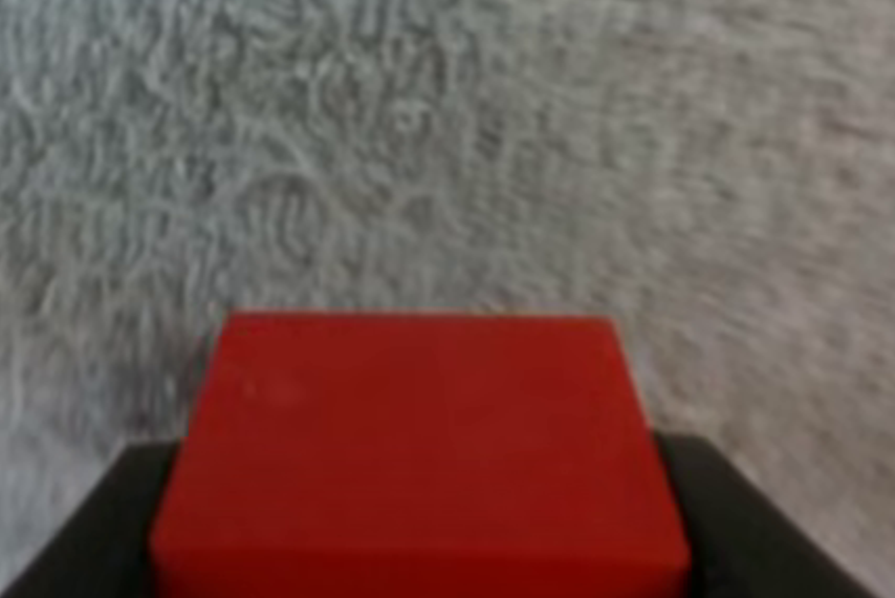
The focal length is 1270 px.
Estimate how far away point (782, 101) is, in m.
0.14
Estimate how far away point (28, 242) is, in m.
0.14
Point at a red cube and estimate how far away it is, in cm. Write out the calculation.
Pixel: (390, 475)
Endpoints: (172, 476), (663, 476)
Apparent size = 663 - 172 = 491 px
Actual size: about 3.6 cm
Depth = focal length * actual size / apparent size = 1270 * 3.6 / 491 = 9.3 cm
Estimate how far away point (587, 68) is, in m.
0.14
